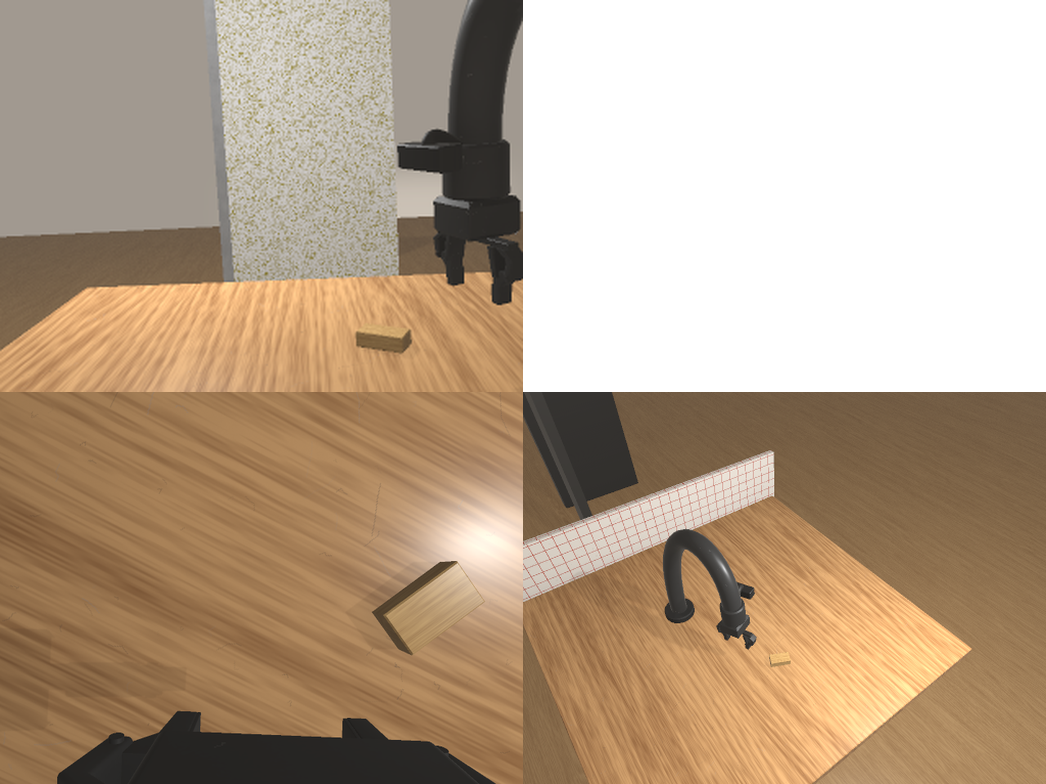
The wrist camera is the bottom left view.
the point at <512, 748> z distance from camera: 22.3 centimeters.
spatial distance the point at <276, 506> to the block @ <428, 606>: 11.1 centimeters.
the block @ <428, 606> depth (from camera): 19.5 centimeters.
